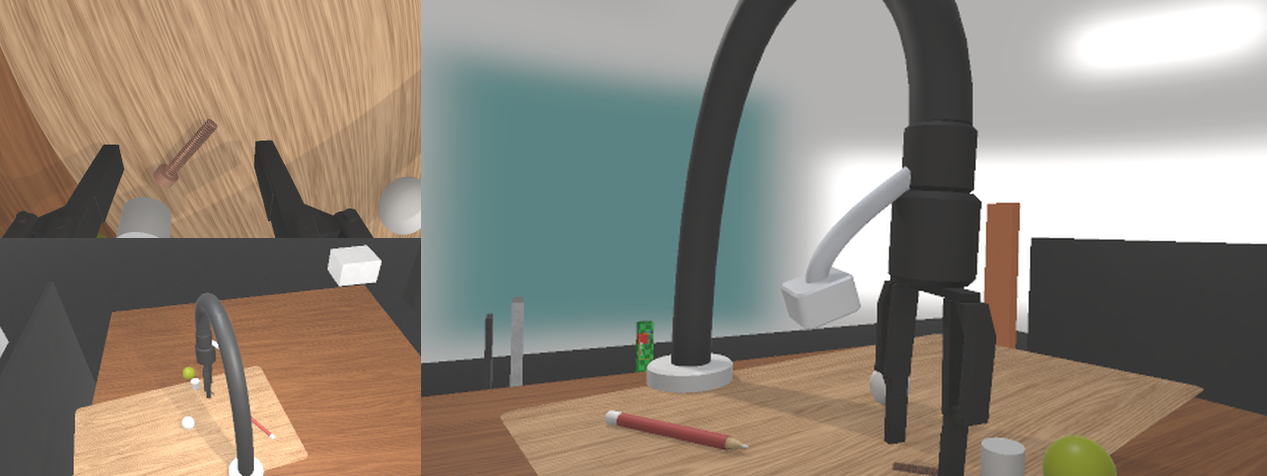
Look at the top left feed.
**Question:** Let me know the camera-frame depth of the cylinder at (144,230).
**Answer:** 0.125 metres

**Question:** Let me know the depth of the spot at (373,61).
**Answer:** 0.120 metres

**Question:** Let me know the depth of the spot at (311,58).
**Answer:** 0.117 metres

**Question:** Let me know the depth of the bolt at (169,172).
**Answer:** 0.129 metres

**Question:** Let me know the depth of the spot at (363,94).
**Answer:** 0.128 metres

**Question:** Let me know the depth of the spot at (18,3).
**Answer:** 0.095 metres

